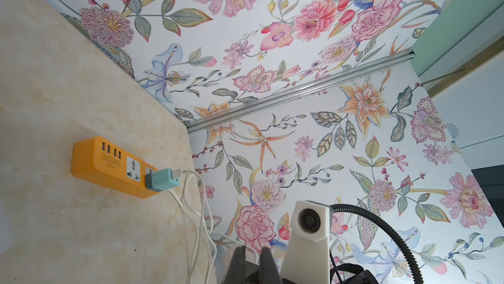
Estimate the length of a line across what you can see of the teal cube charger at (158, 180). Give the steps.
Actual size ≈ 5.1 cm
Edge pixels: (145, 182), (175, 178)
Size in pixels = √((175 − 145)² + (182 − 178)²) = 30 px
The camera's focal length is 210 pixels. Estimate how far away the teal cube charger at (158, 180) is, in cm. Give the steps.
Depth = focal length × actual size ÷ size in pixels = 210 × 5.1 ÷ 30 = 35.7 cm
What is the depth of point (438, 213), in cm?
70.4
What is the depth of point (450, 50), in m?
1.253
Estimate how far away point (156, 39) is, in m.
0.449
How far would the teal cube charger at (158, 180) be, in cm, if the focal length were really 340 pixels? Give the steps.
Depth = focal length × actual size ÷ size in pixels = 340 × 5.1 ÷ 30 = 57.8 cm
